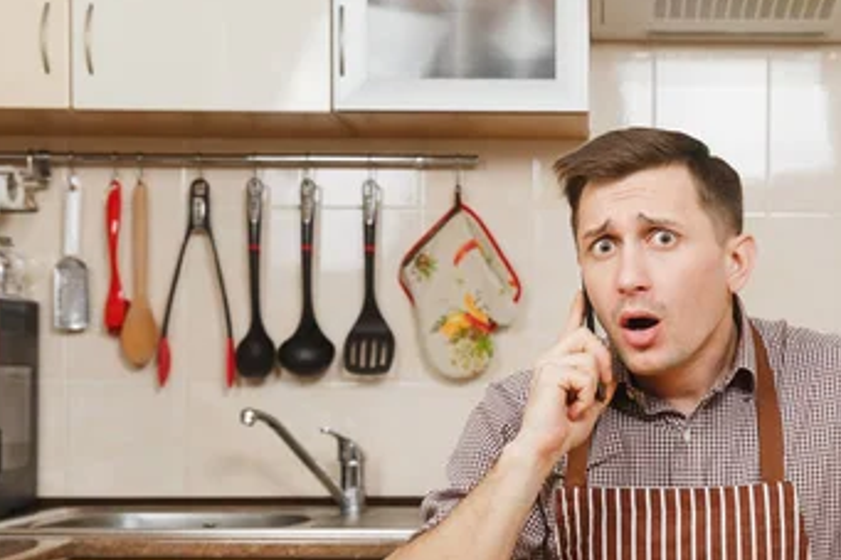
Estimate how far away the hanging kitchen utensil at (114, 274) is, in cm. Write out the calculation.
Opposite edges: (116, 179), (115, 336)
Real size: about 33.7 cm
Size in the image = sqrt((116 - 115)^2 + (336 - 179)^2) = 157 px
Focal length: about 1650 px
Distance = focal length * real size / size in the image = 1650 * 33.7 / 157 = 354.2 cm
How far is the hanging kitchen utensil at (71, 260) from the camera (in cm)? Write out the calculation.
Opposite edges: (72, 172), (71, 334)
Real size: about 34.6 cm
Size in the image = sqrt((72 - 71)^2 + (334 - 172)^2) = 162 px
Distance = focal length * real size / size in the image = 1650 * 34.6 / 162 = 352.4 cm
